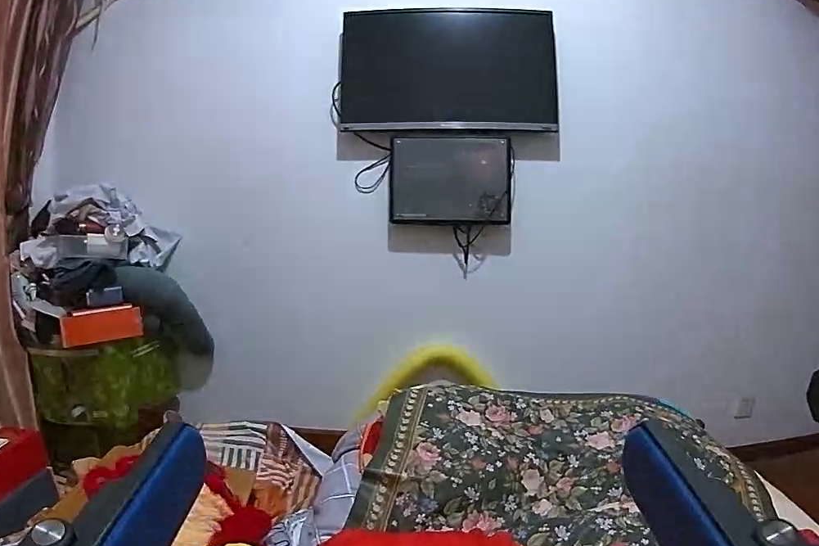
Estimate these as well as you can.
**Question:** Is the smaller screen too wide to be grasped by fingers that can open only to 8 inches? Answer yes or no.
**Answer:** Yes.

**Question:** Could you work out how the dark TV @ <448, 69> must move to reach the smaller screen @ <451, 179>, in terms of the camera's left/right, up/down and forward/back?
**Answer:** Right 0.2 inches / down 14.6 inches / forward 1.4 inches.

